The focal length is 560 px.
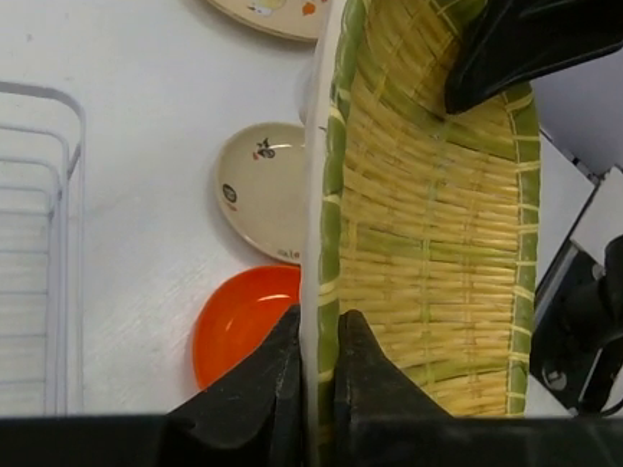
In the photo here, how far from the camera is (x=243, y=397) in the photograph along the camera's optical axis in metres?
0.084

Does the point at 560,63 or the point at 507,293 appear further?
the point at 507,293

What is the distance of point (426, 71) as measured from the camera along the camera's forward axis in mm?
179

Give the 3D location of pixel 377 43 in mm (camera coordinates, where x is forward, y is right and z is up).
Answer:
(157, 18, 53)

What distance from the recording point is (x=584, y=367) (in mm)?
561

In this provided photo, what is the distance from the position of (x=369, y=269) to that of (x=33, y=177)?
14.17 inches

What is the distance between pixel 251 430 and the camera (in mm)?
66

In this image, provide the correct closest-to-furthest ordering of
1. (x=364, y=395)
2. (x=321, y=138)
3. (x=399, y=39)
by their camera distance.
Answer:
(x=364, y=395)
(x=321, y=138)
(x=399, y=39)

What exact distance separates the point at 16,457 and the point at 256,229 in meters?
0.464

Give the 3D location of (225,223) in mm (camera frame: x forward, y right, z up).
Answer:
(490, -73, 8)

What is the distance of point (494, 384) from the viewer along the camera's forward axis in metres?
0.210

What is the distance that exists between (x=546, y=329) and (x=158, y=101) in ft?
1.445

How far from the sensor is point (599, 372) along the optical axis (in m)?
0.561

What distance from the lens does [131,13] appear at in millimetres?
563

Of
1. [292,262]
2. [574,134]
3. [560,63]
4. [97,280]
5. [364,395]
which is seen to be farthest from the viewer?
[574,134]

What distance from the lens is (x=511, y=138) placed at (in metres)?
0.219

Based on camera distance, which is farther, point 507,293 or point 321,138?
point 507,293

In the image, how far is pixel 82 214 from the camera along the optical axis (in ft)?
1.420

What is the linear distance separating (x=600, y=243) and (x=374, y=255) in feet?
1.969

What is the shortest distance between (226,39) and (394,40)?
0.470 m

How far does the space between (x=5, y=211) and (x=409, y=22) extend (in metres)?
0.364

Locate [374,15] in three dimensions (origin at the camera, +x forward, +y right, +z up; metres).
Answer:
(0.151, 0.017, 0.058)

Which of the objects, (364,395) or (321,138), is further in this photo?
(321,138)
